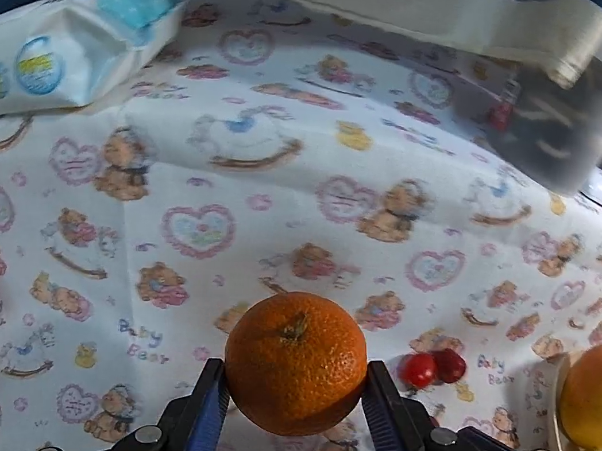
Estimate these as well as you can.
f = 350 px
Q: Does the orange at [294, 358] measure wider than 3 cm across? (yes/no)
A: yes
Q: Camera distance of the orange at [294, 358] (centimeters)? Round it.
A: approx. 10 cm
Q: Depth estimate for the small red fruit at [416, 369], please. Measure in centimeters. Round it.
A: approx. 22 cm
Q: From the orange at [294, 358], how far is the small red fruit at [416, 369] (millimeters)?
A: approx. 146 mm
